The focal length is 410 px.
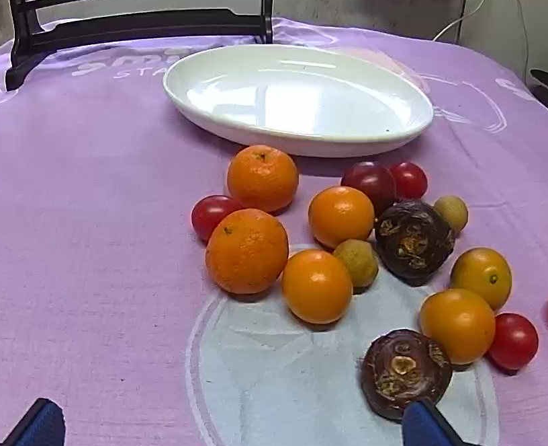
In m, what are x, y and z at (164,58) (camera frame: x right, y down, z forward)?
(-0.136, -0.219, 0.497)

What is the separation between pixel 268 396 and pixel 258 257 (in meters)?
0.066

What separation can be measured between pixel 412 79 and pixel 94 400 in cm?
49.4

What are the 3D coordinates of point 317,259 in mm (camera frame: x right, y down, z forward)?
(21, 18, 198)

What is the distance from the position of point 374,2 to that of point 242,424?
1226 mm

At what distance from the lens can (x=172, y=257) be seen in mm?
232

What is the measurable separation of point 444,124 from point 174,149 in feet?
0.905

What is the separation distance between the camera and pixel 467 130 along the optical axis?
0.404 meters

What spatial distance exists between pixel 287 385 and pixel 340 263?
0.211ft

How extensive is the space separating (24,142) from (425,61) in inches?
21.14

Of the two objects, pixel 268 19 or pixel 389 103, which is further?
pixel 268 19

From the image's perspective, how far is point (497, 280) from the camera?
19.6 centimetres

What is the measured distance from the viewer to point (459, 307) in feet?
0.603

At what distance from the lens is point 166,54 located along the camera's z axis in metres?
0.505

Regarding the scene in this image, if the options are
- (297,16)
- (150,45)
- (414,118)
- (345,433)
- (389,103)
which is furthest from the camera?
(297,16)

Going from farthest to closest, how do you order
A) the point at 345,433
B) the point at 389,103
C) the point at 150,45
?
1. the point at 150,45
2. the point at 389,103
3. the point at 345,433

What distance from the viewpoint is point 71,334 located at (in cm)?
18.5

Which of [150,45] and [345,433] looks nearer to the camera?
[345,433]

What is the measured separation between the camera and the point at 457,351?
0.589 feet

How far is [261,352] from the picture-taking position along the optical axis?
0.621 feet

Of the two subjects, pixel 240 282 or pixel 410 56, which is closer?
pixel 240 282

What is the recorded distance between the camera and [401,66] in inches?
20.61

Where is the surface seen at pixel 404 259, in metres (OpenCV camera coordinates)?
(0.075, 0.019, 0.228)
